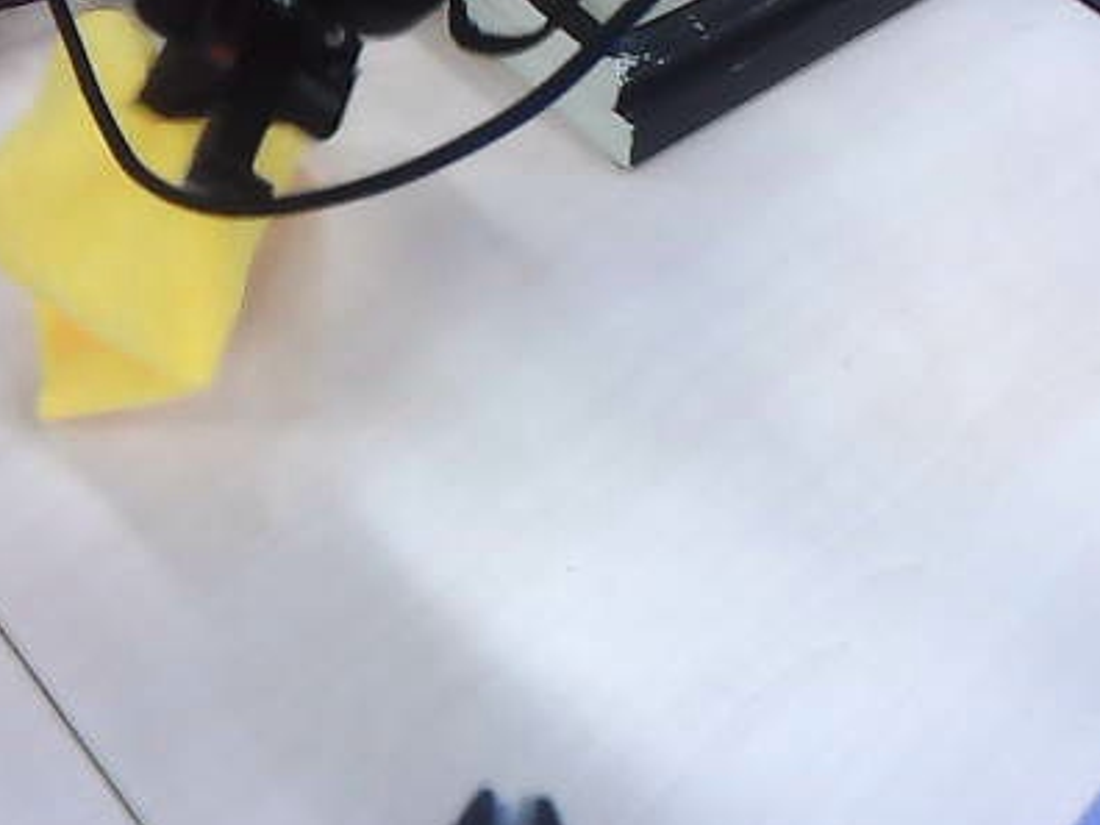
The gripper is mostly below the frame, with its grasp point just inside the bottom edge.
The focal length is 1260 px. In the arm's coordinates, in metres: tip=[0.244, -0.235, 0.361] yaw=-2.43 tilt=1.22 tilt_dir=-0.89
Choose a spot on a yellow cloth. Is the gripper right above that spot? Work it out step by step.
Yellow cloth: pixel (131, 279)
Going straight down, the gripper lands: below the image
Offset right in the image ~ -0.147 m
Offset up in the image ~ 0.257 m
Image right, in the arm's axes = (cos(yaw), sin(yaw)) = (cos(-2.43), sin(-2.43)) = (-0.757, -0.653)
Image up, in the arm's axes = (-sin(yaw), cos(yaw)) = (0.653, -0.757)
Move = offset right * image right + offset up * image up = -0.147 * (-0.757, -0.653) + 0.257 * (0.653, -0.757) = (0.279, -0.099) m
Target = tip + move = (0.244, -0.235) + (0.279, -0.099) = (0.523, -0.334) m
Distance to move = sqrt(0.279**2 + (-0.099)**2) = 0.296 m
Lined up (within 0.02 m)? 0.296 >= 0.02, so no
